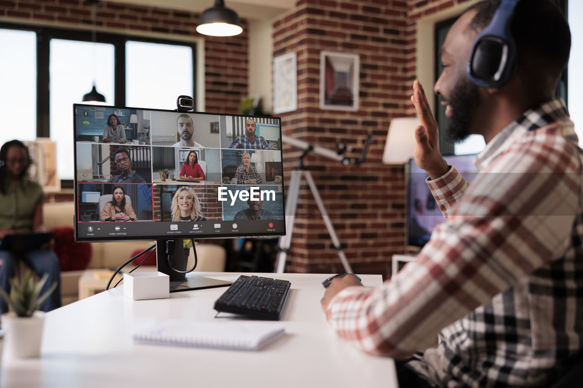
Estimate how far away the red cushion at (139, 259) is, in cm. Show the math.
Edges: (130, 256), (156, 256)
Real size ≈ 20.2 cm
Size in pixels = 156 - 130 = 26 px
Focal length ≈ 520 px
Distance from the camera = focal length × real size / size in pixels = 520 × 20.2 / 26 = 404.0 cm
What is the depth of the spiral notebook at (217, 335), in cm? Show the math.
Edges: (134, 334), (277, 337)
Real size ≈ 25.7 cm
Size in pixels = √((277 - 134)² + (337 - 334)²) = 143 px
Distance from the camera = focal length × real size / size in pixels = 520 × 25.7 / 143 = 93.5 cm
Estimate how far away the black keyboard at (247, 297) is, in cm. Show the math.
Edges: (215, 301), (282, 311)
Real size ≈ 15.5 cm
Size in pixels = √((282 - 215)² + (311 - 301)²) = 68 px
Distance from the camera = focal length × real size / size in pixels = 520 × 15.5 / 68 = 118.5 cm
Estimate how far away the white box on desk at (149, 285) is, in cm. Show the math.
Edges: (123, 287), (169, 284)
Real size ≈ 11.8 cm
Size in pixels = √((169 - 123)² + (287 - 284)²) = 46 px
Distance from the camera = focal length × real size / size in pixels = 520 × 11.8 / 46 = 133.4 cm
